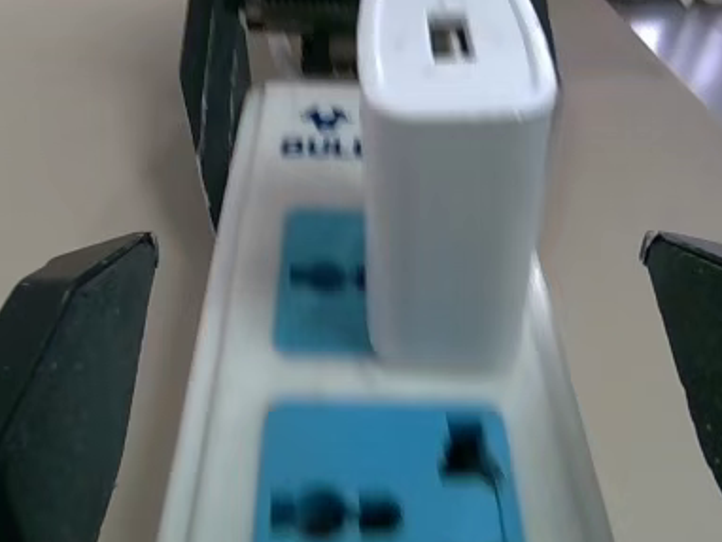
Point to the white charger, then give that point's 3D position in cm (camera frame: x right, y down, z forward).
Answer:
[458,153], at (1.3, -1.5, 9.7)

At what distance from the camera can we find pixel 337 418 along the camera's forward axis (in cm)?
11.4

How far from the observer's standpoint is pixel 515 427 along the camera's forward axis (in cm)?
11.7

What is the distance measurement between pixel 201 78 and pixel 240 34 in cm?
1.8

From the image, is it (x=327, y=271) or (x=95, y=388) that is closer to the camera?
(x=95, y=388)

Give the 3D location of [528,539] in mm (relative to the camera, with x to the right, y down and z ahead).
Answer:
(23, 36, 105)

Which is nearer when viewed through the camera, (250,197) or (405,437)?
(405,437)

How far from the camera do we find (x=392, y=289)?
0.113m

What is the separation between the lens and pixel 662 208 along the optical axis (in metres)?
0.201

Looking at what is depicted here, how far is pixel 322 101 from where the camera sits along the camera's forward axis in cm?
16.7

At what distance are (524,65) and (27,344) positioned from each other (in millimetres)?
70

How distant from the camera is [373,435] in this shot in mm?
113

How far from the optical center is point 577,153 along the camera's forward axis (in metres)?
0.216

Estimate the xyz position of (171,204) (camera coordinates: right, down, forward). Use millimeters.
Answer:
(-48, -17, 188)

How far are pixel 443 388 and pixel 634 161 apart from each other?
126mm

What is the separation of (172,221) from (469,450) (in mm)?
100

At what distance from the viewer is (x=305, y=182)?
0.496ft

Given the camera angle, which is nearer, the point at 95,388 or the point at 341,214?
the point at 95,388
